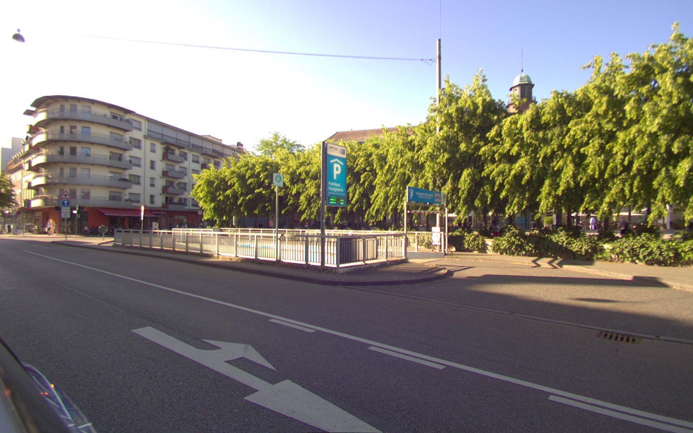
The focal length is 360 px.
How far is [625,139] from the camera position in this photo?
11.7 meters

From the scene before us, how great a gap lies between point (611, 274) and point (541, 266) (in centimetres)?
247

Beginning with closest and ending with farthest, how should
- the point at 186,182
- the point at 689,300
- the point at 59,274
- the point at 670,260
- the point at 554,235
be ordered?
1. the point at 689,300
2. the point at 59,274
3. the point at 670,260
4. the point at 554,235
5. the point at 186,182

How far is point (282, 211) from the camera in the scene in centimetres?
3039

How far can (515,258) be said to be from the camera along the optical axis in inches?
578

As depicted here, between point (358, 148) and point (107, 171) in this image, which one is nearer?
point (358, 148)

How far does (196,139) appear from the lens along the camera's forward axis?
229 feet

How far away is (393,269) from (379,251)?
95 cm

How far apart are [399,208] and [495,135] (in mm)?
7431

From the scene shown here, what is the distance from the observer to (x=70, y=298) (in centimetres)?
723

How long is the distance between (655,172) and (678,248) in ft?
9.52

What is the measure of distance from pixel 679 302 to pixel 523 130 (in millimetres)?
9297

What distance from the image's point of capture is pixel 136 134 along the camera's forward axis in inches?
2228

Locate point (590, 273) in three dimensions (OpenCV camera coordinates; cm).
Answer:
(746, 170, 1078)

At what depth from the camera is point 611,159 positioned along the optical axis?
12.2 meters

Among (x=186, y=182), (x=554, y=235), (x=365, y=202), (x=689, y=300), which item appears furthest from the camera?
(x=186, y=182)

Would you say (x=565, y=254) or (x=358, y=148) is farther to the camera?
(x=358, y=148)

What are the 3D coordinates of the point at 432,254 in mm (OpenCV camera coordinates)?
(4321, 1818, 17077)

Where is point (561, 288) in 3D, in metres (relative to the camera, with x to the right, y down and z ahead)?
(5.29, 1.71, 8.62)

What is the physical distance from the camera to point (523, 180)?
1479cm

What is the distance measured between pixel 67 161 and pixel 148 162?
40.7ft

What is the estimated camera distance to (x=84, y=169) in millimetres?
49488

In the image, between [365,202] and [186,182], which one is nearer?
[365,202]
